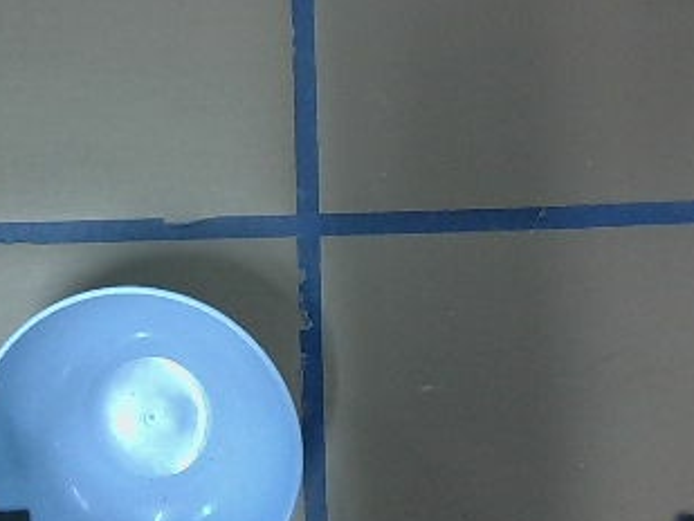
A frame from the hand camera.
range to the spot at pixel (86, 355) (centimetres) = 45
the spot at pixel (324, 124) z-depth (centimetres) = 46
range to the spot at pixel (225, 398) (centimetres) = 45
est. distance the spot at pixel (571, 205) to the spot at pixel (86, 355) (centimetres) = 22
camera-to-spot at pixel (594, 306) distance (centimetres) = 47
